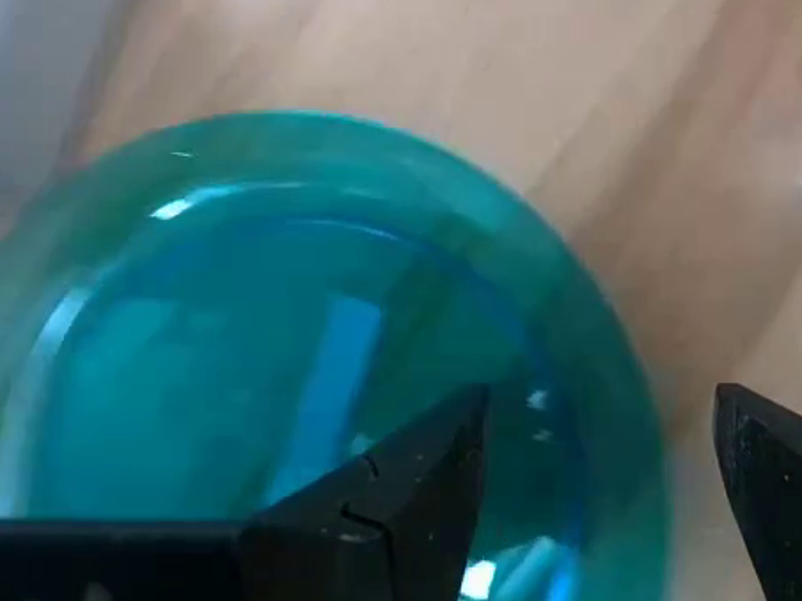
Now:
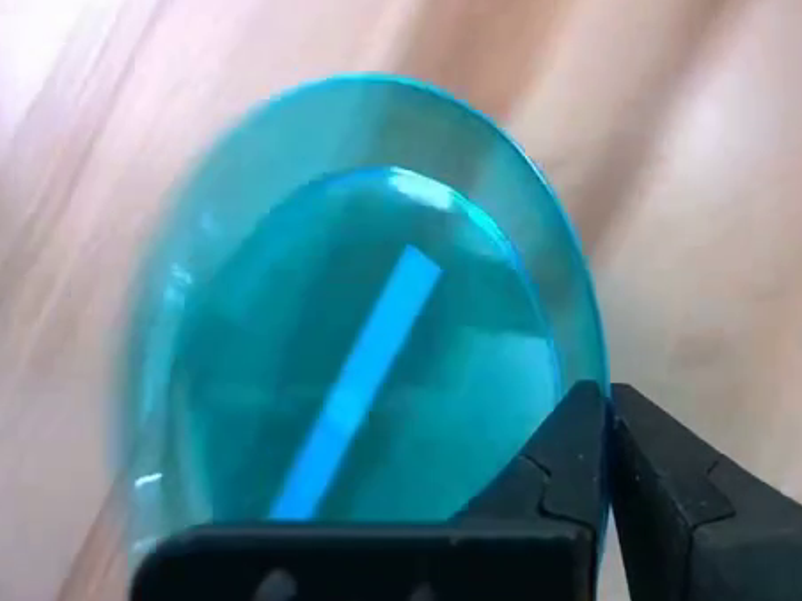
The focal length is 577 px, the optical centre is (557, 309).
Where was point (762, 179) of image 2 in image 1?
out of view
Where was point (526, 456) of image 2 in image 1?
on the gripper
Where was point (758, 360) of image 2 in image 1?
out of view
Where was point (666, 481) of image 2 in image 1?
on the gripper
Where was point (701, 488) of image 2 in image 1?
on the gripper
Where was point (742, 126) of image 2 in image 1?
out of view
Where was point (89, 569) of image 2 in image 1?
hidden
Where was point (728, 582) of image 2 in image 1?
on the gripper
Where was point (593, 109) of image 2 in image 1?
out of view
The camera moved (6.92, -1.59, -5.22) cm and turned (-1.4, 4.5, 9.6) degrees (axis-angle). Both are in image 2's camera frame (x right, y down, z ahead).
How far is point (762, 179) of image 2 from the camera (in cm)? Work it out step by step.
In image 1: out of view, so can't triangulate
Depth ≈ 18.6 cm
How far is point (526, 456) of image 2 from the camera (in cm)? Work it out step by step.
In image 1: it moves with the camera, so can't triangulate
Depth ≈ 7.3 cm
